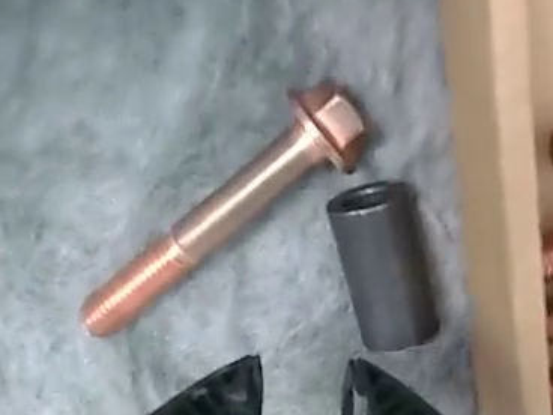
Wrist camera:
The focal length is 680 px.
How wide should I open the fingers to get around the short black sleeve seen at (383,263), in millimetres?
18

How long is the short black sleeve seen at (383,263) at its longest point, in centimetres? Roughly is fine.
4

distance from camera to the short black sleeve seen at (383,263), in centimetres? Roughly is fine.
14

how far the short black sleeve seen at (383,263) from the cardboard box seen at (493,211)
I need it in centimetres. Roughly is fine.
3

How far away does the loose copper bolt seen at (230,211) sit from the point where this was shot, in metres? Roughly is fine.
0.14

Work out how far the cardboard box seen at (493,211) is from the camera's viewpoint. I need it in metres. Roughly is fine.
0.12

